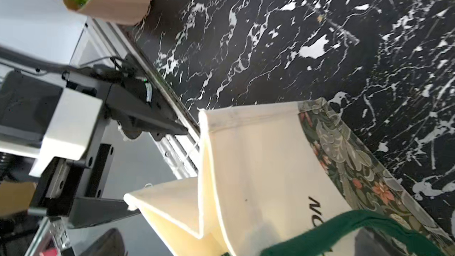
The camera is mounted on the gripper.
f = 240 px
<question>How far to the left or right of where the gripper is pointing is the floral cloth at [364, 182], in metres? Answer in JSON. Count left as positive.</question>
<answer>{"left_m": -0.13}</answer>
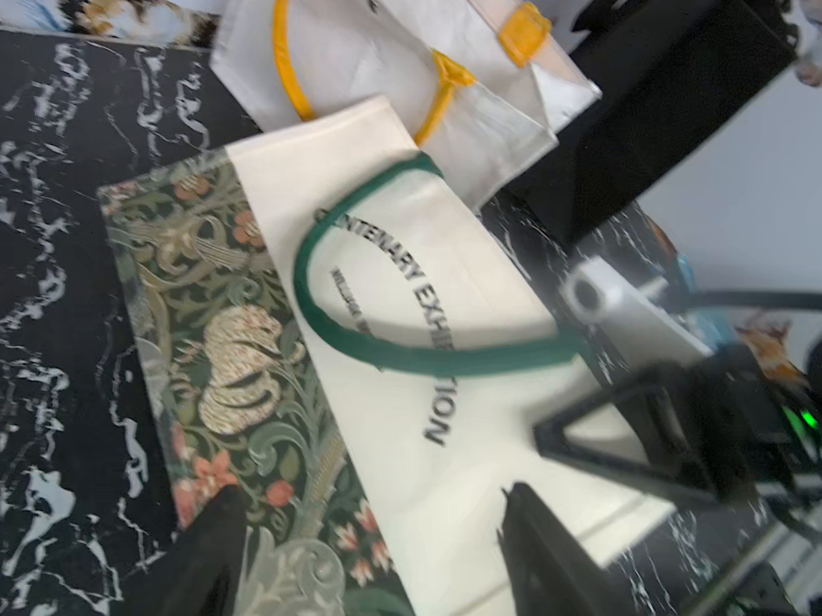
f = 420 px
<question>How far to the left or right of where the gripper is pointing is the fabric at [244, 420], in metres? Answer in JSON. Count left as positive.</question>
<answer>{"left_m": 0.07}</answer>
